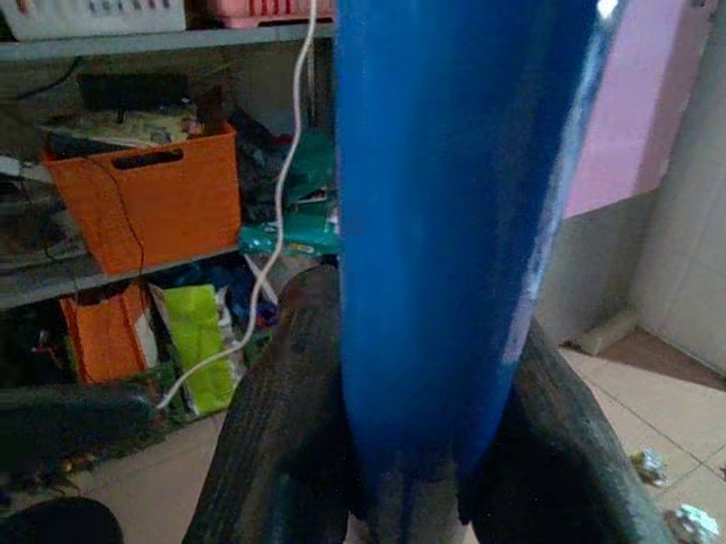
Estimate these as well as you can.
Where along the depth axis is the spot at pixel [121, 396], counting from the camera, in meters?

Around 0.156 meters.

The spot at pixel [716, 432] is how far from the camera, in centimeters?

Around 92.0 centimeters.

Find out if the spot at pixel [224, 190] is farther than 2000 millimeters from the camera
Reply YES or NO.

NO.

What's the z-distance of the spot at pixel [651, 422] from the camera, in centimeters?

Around 94.9 centimeters.

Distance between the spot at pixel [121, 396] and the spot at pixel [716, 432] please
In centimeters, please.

Around 114.8 centimeters.

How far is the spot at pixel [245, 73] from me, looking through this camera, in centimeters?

Around 99.8 centimeters.

